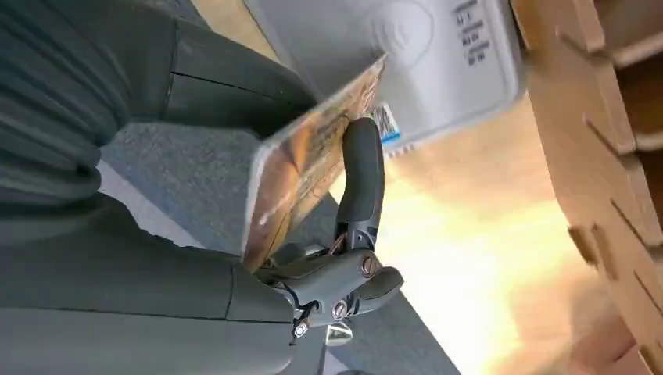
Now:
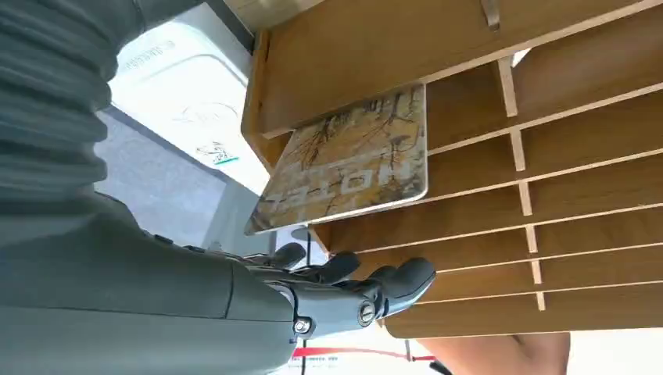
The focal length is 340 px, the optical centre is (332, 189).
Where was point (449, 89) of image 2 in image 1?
out of view
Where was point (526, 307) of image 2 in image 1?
out of view
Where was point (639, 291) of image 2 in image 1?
out of view
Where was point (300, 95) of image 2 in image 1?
out of view
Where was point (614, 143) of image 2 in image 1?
out of view
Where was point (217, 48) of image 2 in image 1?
out of view
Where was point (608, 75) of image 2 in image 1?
out of view
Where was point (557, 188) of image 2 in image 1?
out of view
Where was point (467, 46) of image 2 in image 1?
out of view
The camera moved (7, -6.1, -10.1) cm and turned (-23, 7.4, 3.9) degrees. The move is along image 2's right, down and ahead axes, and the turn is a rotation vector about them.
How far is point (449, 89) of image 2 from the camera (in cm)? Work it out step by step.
In image 1: out of view, so can't triangulate
Estimated depth ≈ 13.9 cm
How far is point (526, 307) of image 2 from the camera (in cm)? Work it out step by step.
In image 1: out of view, so can't triangulate
Estimated depth ≈ 19.6 cm
